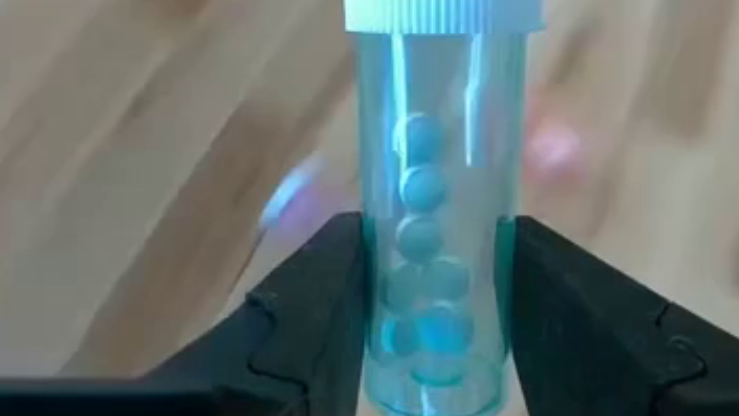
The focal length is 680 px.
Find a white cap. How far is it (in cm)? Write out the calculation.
Location: (413, 3)
Edges: (346, 6), (541, 6)
Apparent size = 541 - 346 = 195 px
Actual size ≈ 2.7 cm
Distance from the camera = focal length · actual size / apparent size = 680 · 2.7 / 195 = 9.4 cm
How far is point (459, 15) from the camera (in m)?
0.089
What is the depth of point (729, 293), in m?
0.323
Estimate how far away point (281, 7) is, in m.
0.356
